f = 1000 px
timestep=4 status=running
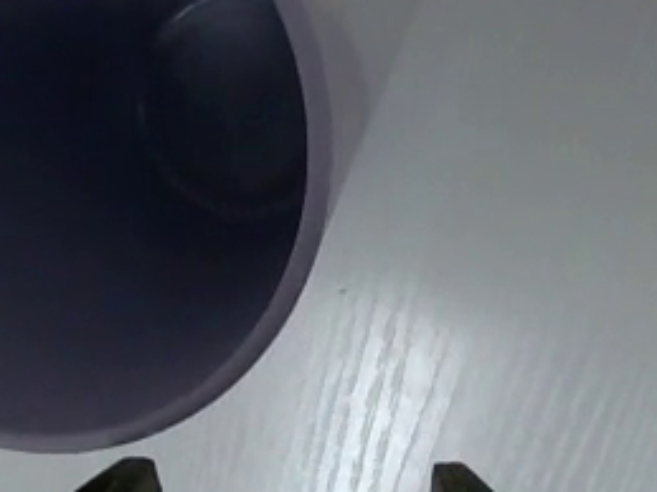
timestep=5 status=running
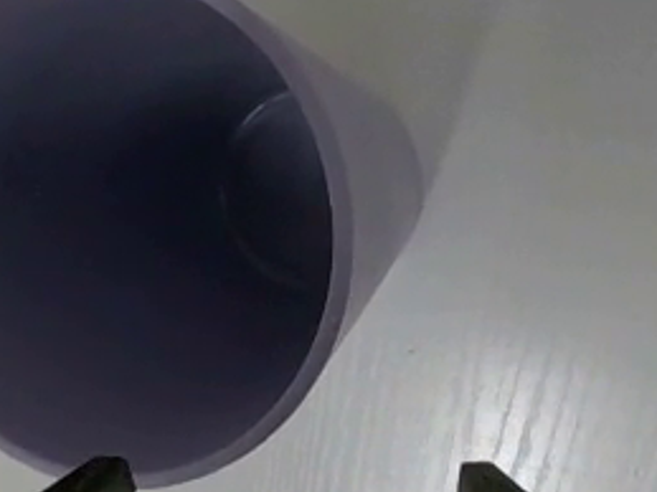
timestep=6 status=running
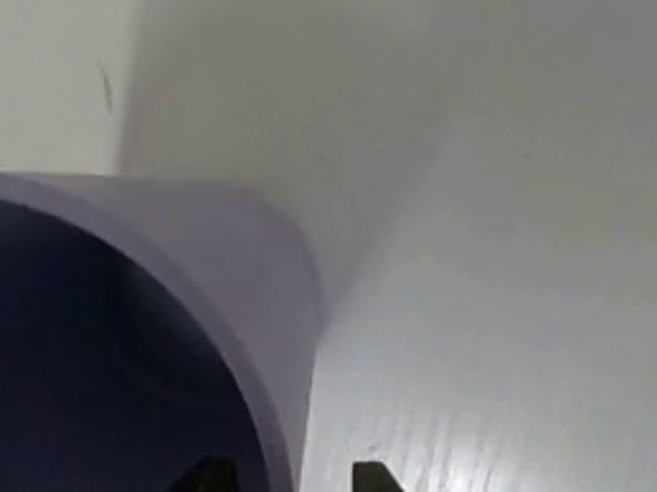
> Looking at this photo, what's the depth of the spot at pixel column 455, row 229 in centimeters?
24.7
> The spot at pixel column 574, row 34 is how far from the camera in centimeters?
23.9
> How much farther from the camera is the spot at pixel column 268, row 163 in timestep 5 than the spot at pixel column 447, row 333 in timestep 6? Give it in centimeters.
4.2
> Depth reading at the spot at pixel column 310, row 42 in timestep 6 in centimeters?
25.3
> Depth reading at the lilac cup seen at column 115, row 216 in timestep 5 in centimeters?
24.2
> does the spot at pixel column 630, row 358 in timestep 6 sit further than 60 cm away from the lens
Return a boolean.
False
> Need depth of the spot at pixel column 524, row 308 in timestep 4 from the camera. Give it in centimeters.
25.5
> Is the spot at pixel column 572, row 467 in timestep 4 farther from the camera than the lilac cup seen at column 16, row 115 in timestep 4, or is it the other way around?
spot at pixel column 572, row 467 in timestep 4
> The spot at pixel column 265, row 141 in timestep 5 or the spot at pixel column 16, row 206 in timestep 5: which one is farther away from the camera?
spot at pixel column 265, row 141 in timestep 5
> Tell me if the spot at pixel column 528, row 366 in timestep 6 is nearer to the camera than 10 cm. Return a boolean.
False
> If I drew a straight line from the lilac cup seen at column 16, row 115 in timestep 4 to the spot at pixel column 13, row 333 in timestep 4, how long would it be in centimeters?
5.7
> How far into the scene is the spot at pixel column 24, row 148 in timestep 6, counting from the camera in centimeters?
27.1
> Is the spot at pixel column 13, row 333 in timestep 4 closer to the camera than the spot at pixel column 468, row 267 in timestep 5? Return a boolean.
True
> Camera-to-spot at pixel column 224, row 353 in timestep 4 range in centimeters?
13.9
